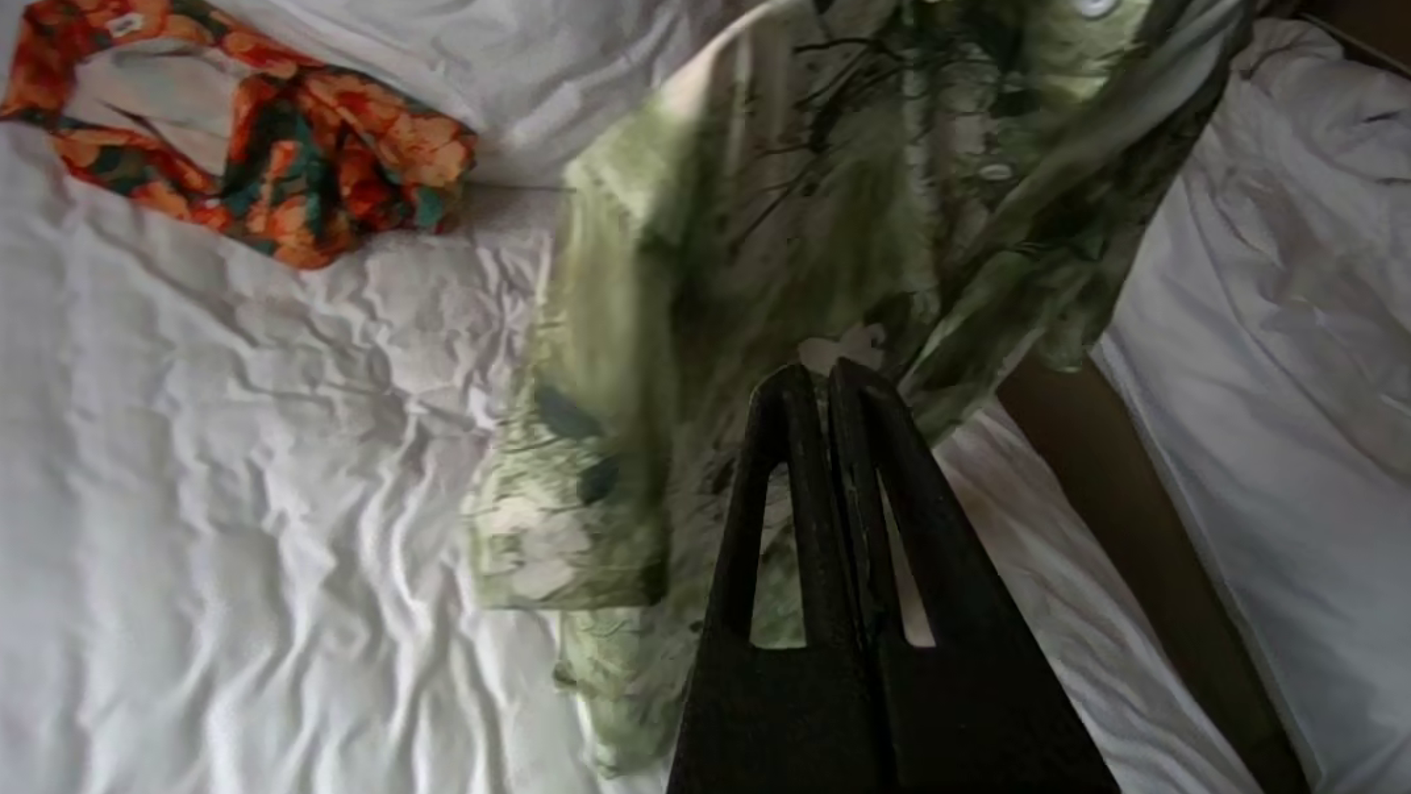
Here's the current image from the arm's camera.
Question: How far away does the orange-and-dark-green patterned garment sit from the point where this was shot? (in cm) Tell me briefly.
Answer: It's roughly 82.7cm from the lens.

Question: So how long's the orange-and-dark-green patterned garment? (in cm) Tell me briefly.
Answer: 46.0cm.

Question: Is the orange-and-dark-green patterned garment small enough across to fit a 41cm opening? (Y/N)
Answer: Y

